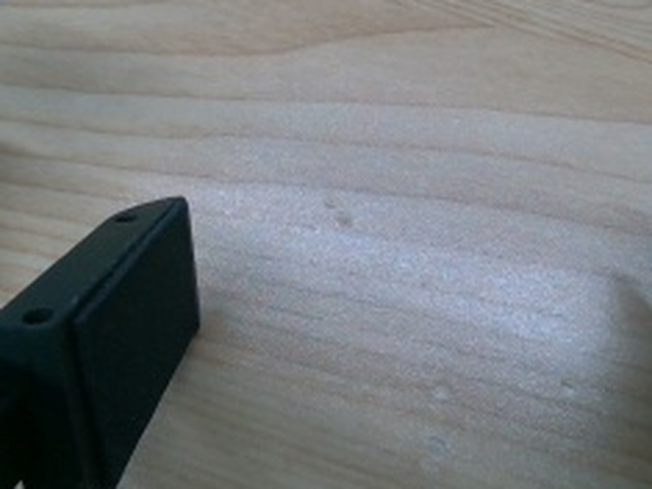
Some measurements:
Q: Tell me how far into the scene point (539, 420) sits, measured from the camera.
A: Approximately 0.092 metres.
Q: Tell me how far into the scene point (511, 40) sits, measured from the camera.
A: Approximately 0.123 metres.
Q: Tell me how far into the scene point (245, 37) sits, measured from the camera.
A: Approximately 0.129 metres.
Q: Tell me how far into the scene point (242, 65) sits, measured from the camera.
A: Approximately 0.125 metres.
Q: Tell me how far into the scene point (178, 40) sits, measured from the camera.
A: Approximately 0.130 metres.
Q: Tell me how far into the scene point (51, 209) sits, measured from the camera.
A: Approximately 0.114 metres.
